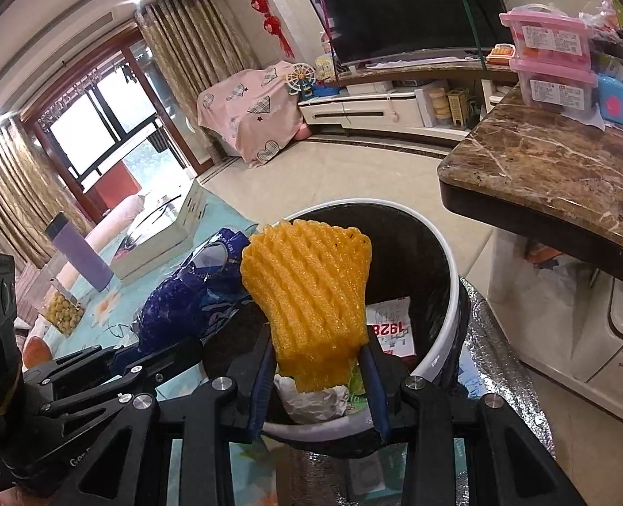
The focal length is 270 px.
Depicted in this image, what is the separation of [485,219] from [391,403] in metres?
0.308

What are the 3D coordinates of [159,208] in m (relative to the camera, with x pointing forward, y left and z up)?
(0.448, 0.282, 0.084)

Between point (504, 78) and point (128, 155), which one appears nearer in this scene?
point (504, 78)

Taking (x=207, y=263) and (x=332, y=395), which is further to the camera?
(x=332, y=395)

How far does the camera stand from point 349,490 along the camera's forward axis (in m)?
0.236

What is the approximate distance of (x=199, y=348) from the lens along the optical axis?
142mm

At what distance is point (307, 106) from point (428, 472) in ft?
6.835

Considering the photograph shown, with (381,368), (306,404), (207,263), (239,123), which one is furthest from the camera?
(239,123)

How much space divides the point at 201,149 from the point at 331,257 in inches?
117.56

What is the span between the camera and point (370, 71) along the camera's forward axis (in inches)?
49.09

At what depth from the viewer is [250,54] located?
7.522ft

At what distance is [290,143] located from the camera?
6.790 ft

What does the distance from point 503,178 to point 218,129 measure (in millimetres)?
2427

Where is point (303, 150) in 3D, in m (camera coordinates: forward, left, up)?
(1.869, 0.058, 0.734)

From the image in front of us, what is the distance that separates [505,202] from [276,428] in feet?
1.012

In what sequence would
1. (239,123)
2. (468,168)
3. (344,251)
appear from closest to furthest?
(344,251) < (468,168) < (239,123)

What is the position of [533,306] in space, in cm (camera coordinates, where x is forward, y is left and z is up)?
(42.1, -46.0, -10.6)

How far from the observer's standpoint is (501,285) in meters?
0.451

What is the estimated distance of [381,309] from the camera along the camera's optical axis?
0.808ft

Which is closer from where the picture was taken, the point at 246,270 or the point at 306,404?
the point at 246,270

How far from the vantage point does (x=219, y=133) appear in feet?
7.230

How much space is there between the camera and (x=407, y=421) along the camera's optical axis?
0.198 feet

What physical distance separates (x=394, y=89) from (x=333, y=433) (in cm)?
150.8
